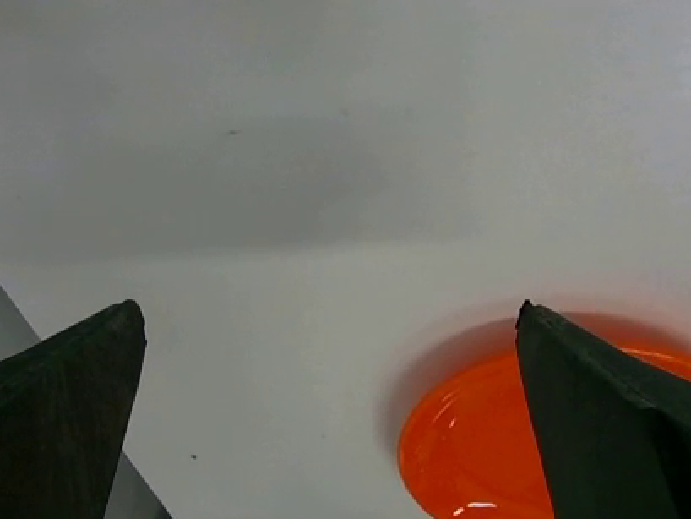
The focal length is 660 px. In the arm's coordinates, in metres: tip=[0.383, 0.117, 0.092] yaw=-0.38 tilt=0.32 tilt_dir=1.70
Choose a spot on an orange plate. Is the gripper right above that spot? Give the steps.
Orange plate: at (470, 455)
Where the gripper would land: (375, 154)
Offset right in the picture ~ 0.044 m
Offset up in the picture ~ -0.147 m
Picture right, in the arm's axes = (cos(yaw), sin(yaw)) = (cos(-0.38), sin(-0.38)) = (0.929, -0.371)
Picture up, in the arm's axes = (-sin(yaw), cos(yaw)) = (0.371, 0.929)
Move = offset right * picture right + offset up * picture up = 0.044 * (0.929, -0.371) + (-0.147) * (0.371, 0.929) = (-0.014, -0.153) m
Target = tip + move = (0.383, 0.117) + (-0.014, -0.153) = (0.369, -0.036) m
Length of the move = sqrt((-0.014)**2 + (-0.153)**2) = 0.154 m
Lined up (within 0.02 m)? 0.154 >= 0.02, so no
